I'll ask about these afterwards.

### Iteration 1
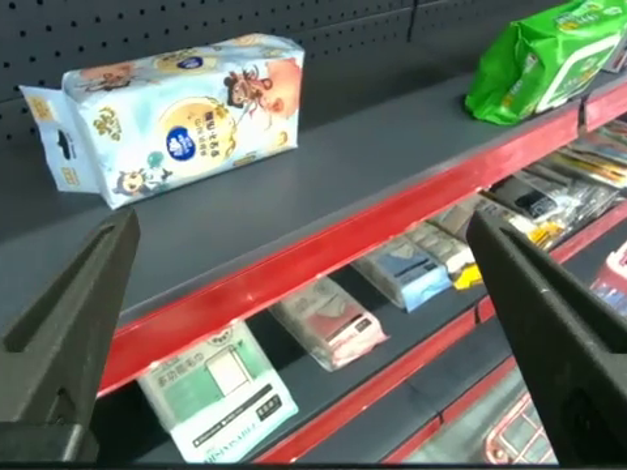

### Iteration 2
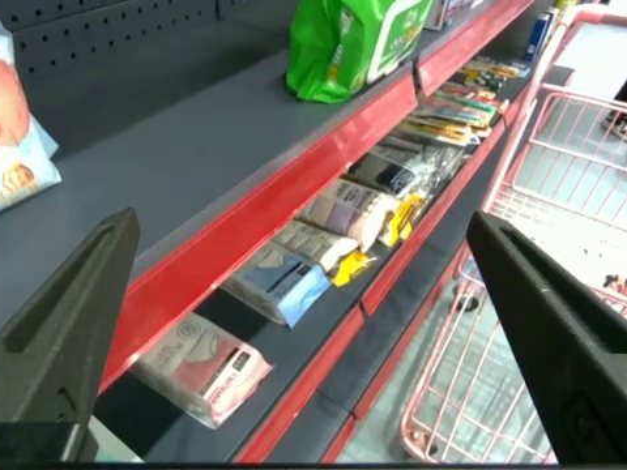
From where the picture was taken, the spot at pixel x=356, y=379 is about 44 inches away.
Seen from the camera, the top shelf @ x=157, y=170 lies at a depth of 13 inches.
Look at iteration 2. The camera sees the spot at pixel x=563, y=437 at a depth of 4 inches.
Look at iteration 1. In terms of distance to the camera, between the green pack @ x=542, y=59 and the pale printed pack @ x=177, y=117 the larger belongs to the green pack.
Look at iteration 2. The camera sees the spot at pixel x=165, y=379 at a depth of 24 inches.
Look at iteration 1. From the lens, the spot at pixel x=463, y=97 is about 23 inches away.
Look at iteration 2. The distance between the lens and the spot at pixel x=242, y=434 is 24 inches.
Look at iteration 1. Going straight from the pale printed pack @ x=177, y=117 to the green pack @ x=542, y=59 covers 15 inches.
